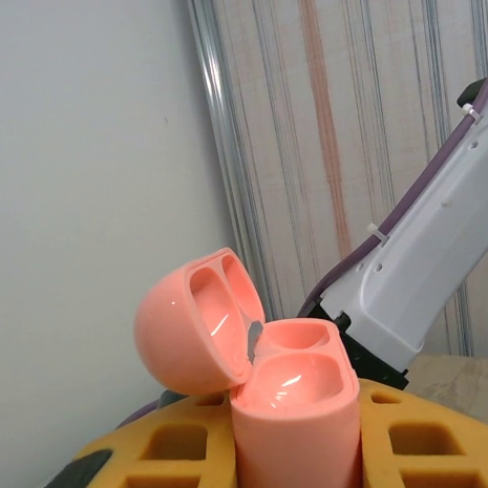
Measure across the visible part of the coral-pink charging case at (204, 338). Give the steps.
Physical span ≈ 2.0 cm
Opposite edges: (176, 270), (225, 389)
Span in the image = √((225 - 176)² + (389 - 270)²) = 129 px
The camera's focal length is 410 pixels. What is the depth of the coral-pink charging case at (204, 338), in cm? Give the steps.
Distance = focal length · physical span / span in the image = 410 · 2.0 / 129 = 6.4 cm
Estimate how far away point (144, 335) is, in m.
0.062
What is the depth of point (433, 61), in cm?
69.9
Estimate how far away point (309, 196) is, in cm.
89.0
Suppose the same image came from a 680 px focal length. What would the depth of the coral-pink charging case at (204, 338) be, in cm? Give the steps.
Distance = focal length · physical span / span in the image = 680 · 2.0 / 129 = 10.5 cm
